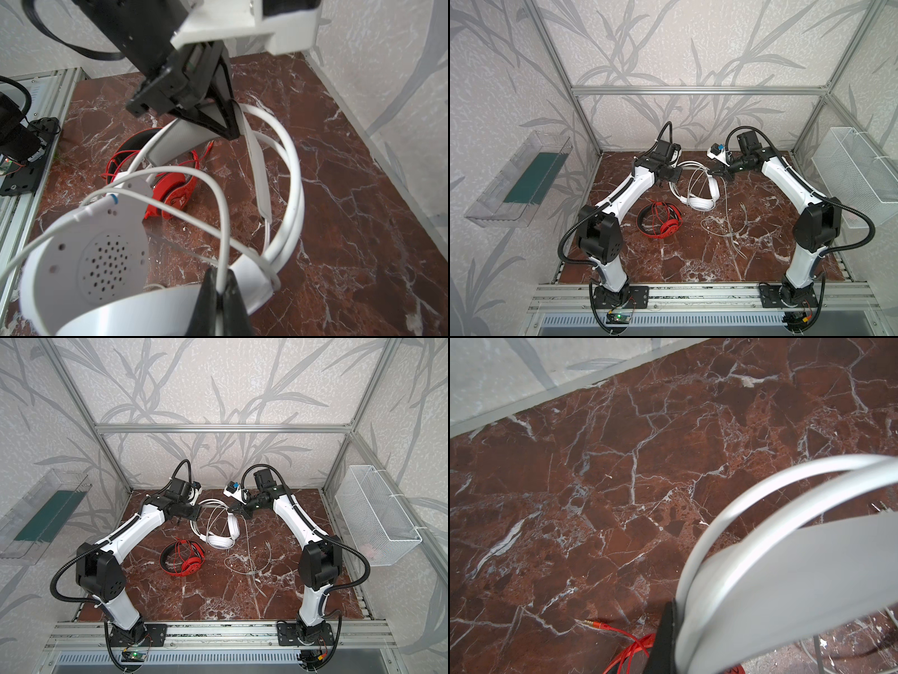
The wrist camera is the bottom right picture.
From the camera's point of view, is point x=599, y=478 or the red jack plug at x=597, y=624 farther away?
point x=599, y=478
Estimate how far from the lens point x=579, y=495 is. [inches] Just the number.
11.6
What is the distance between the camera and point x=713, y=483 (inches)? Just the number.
11.6
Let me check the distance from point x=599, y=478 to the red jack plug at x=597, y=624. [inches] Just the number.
7.7
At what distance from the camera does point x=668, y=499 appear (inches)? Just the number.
11.4
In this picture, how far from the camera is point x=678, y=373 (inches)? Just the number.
12.9
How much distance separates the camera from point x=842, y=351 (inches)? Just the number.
13.0
